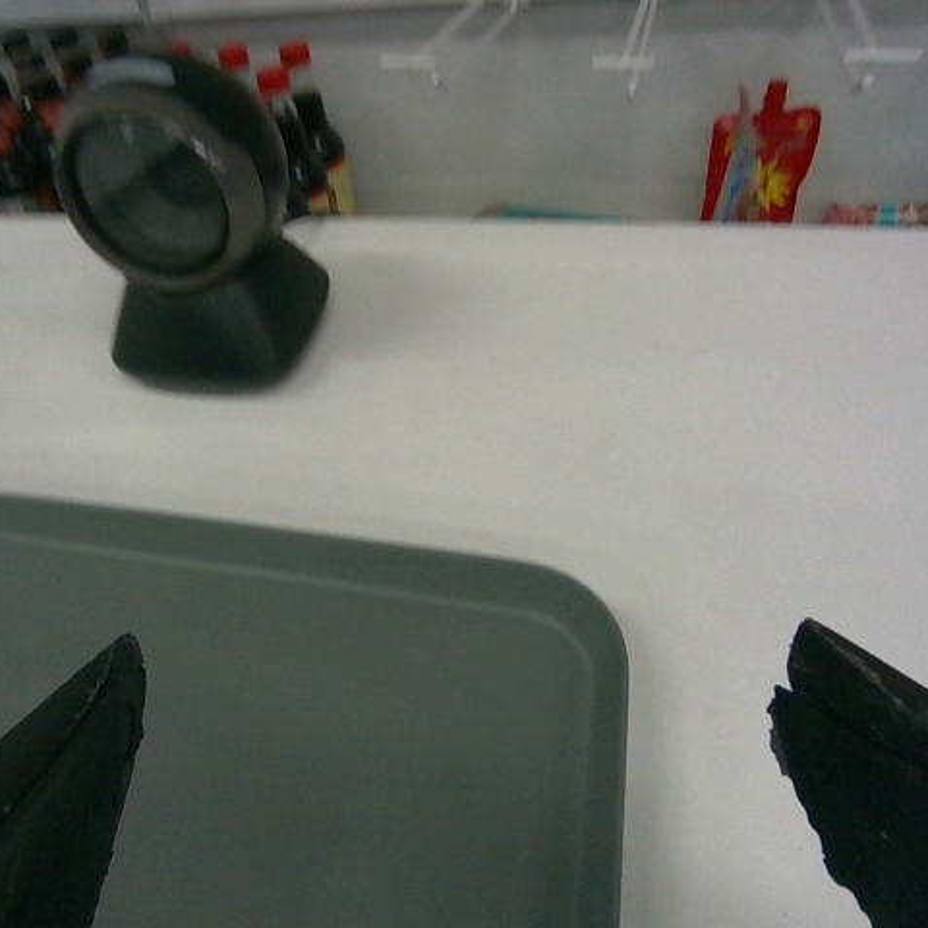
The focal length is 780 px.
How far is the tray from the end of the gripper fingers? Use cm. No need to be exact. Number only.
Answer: 14
